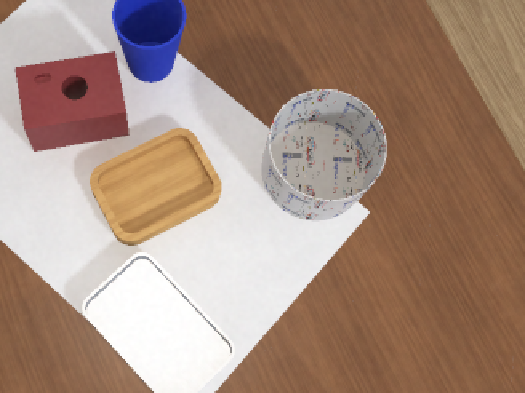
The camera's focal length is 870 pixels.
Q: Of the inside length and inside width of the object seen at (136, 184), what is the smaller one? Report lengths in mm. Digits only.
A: 79
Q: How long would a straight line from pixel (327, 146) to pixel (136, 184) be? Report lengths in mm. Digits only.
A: 221
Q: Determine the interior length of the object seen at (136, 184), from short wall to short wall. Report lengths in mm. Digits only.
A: 113
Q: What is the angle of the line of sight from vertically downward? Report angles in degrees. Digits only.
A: 17
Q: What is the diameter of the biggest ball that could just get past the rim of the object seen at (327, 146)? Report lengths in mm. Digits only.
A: 120
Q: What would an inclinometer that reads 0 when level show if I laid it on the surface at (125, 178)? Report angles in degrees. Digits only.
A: 0
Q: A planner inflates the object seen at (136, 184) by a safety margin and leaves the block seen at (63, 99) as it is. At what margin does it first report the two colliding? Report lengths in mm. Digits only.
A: 23
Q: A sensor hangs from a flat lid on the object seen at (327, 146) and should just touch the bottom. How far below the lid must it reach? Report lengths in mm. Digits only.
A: 87
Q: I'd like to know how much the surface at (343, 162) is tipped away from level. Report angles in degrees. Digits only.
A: 0
